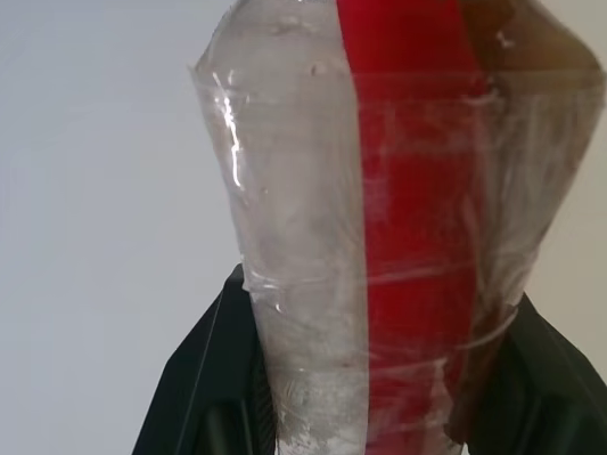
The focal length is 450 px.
**Question:** the depth at the point at column 331, row 387? Round it. Spell it out.
**Answer:** three inches

**Question:** the depth at the point at column 234, row 331? Round it. Spell it out.
**Answer:** three inches

**Question:** the depth at the point at column 261, row 412? Round it. Spell it out.
**Answer:** three inches

**Question:** the depth at the point at column 426, row 404? Round it. Spell it out.
**Answer:** three inches

